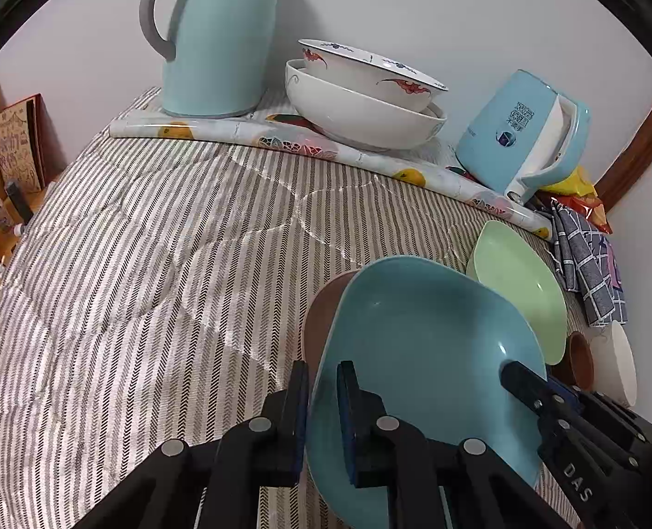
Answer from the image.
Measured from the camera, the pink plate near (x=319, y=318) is 147 millimetres away.
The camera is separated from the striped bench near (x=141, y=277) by 159 millimetres.
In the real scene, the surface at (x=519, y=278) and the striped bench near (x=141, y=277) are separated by 366 millimetres, point to point.
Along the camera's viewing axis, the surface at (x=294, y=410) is 81 millimetres out.
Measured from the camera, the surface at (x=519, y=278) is 275 millimetres away.
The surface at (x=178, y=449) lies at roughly 58 millimetres from the camera.
